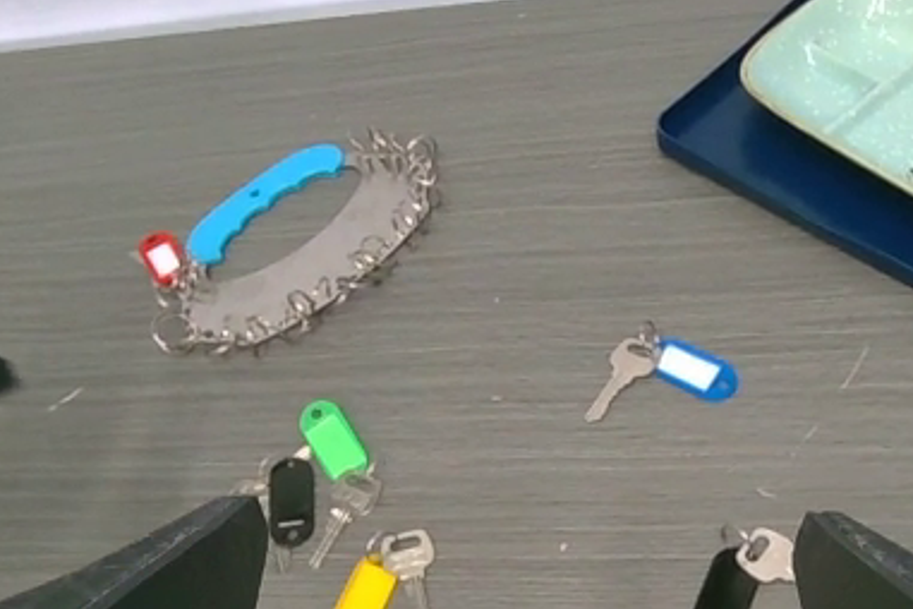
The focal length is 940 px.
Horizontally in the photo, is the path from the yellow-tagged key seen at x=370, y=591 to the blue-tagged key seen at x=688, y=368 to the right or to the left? right
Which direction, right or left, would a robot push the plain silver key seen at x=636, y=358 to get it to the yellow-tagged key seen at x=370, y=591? left
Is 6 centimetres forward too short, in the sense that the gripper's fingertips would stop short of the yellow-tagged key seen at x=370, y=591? yes
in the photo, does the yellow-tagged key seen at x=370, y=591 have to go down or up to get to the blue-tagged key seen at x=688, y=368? up
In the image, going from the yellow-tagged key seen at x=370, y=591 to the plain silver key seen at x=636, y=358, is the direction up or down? up
